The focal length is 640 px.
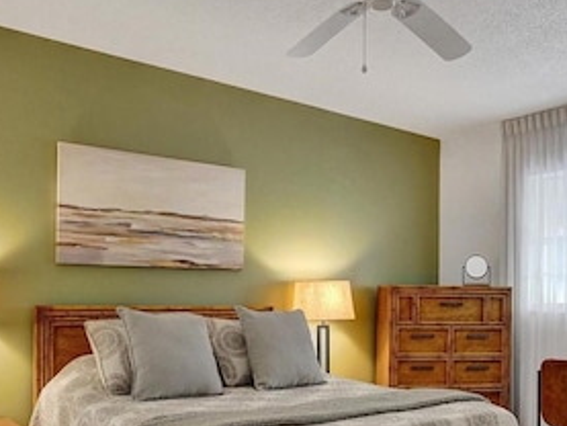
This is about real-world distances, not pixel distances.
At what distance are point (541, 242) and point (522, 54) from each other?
160 cm

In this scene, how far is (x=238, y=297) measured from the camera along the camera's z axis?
4.23 meters

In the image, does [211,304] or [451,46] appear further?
[211,304]

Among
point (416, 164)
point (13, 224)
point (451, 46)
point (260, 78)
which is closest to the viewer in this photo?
point (451, 46)

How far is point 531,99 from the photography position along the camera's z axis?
4479mm

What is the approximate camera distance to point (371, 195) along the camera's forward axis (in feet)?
16.7

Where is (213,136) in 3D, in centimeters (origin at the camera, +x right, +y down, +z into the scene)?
(-43, -47, 428)

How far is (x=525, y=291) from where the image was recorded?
15.5 ft

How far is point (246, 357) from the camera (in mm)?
3428

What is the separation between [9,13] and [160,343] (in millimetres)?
1794

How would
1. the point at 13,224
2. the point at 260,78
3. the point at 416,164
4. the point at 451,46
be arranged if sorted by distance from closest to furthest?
the point at 451,46 < the point at 13,224 < the point at 260,78 < the point at 416,164

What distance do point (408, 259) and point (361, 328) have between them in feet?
2.61

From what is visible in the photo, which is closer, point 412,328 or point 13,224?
point 13,224

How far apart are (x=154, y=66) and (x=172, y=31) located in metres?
0.58

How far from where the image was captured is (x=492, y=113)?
4.86 meters

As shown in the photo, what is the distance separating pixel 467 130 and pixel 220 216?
240 cm

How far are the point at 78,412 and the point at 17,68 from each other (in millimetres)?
1879

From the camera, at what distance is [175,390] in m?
2.92

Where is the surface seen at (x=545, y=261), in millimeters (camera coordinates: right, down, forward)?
(1969, 364, 4611)

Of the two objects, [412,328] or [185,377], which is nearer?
[185,377]

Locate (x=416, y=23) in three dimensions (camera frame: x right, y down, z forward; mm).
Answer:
(527, -720, 2563)

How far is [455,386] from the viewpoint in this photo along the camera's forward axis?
175 inches

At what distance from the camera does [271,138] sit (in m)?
4.55
